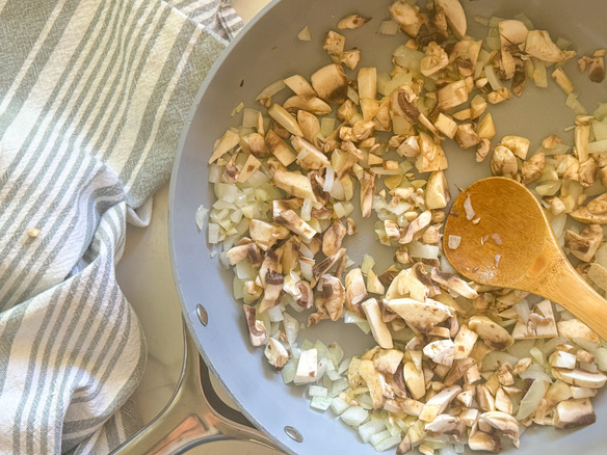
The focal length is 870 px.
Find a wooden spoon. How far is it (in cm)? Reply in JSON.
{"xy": [536, 264], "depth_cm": 47.1}
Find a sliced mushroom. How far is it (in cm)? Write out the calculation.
Pixel: (420, 313)
Edge pixels: (387, 304), (451, 316)
Span in the image = √((451 − 387)² + (316 − 304)²) = 65 px
Real span ≈ 3.6 cm
Depth = focal length × real span / span in the image = 870 × 3.6 / 65 = 48.2 cm
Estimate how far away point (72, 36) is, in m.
0.490
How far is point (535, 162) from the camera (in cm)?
49.0
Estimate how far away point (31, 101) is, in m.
0.484
